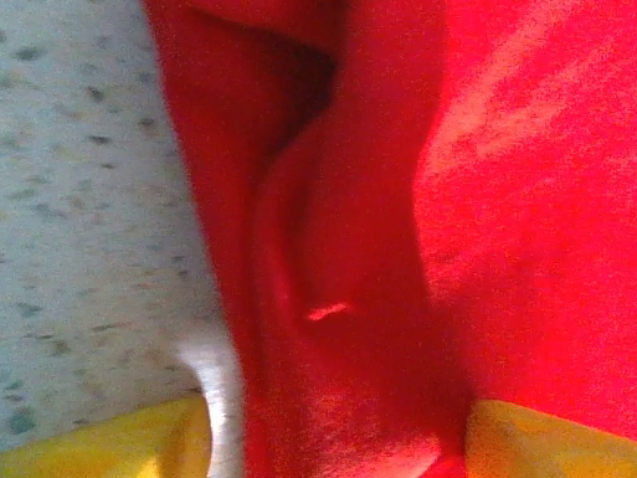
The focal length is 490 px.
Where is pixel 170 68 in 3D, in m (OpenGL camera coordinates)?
(-0.023, 0.026, -0.074)

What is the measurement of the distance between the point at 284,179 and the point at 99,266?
0.110 ft

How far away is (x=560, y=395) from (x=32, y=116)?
12.4cm

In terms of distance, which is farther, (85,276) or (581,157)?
(581,157)

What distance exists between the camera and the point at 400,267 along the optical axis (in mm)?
94

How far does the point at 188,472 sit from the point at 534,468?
2.15 inches

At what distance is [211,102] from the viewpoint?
0.254ft

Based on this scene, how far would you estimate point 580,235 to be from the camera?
0.367 feet

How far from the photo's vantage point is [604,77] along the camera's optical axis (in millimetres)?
102

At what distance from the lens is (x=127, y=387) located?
0.284ft

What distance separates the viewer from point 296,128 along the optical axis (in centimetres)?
8.3

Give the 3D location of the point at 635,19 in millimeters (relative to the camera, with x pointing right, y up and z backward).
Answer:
(67, 46, -100)

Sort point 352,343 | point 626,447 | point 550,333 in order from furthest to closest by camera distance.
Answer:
1. point 550,333
2. point 352,343
3. point 626,447

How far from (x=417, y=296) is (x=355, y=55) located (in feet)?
0.156

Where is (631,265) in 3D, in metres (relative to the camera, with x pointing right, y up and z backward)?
(0.078, -0.006, -0.117)

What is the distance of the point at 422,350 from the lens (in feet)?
0.326

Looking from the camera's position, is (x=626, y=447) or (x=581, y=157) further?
(x=581, y=157)

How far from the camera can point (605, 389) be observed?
12.0 centimetres

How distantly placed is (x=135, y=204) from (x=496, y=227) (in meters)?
0.072

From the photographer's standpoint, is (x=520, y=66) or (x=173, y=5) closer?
(x=173, y=5)

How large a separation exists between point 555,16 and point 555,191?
36 mm

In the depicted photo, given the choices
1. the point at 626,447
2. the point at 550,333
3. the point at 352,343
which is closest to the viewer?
the point at 626,447

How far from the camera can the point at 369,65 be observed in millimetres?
82
